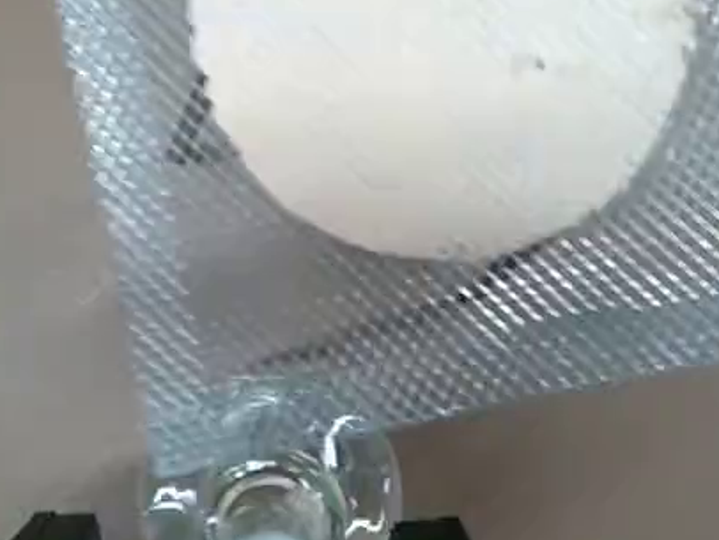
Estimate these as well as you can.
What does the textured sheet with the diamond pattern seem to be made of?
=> Clear embossed plastic
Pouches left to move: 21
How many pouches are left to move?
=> There are 21 pouches left to move.
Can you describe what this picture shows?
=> A close-up of a pale round disc in a clear textured plastic pouch, with a transparent rounded object below it and a plain brownish-grey surface behind.
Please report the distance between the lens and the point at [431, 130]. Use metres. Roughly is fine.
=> 0.12 metres
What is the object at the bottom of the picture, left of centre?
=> It is a clear, shiny, rounded object that looks like glass or clear plastic.
